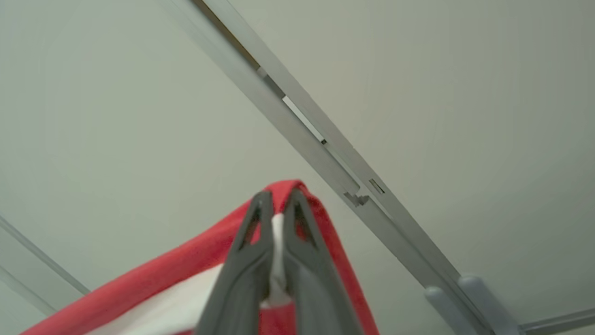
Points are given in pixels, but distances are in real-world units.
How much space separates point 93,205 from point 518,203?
864mm

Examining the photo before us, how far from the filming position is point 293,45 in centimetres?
49.4

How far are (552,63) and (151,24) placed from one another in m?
0.562

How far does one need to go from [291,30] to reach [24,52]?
55.8 cm

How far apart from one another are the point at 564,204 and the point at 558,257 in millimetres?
97

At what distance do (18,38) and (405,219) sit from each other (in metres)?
0.810

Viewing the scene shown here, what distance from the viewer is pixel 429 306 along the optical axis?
654 millimetres

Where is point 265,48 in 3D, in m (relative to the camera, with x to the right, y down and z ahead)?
(-0.047, -0.178, 0.506)

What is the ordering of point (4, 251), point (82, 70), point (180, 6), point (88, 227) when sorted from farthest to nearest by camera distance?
point (4, 251) > point (88, 227) > point (82, 70) > point (180, 6)

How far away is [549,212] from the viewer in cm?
51.2

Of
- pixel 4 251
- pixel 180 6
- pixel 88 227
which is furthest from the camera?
pixel 4 251

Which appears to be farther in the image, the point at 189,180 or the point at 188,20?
the point at 189,180

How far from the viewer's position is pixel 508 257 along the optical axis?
56.4 centimetres

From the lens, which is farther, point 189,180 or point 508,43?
point 189,180

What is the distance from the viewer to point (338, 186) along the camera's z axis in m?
0.584

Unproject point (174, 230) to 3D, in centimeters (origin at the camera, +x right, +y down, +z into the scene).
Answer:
(-27.9, 14.5, 74.3)

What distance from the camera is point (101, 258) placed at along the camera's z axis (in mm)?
880

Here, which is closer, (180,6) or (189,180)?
(180,6)

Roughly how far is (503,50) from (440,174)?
0.605 ft

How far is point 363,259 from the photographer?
2.120 ft

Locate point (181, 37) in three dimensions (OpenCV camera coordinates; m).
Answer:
(-0.185, -0.207, 0.526)

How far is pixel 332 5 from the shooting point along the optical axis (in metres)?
0.457

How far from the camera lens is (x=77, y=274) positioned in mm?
954
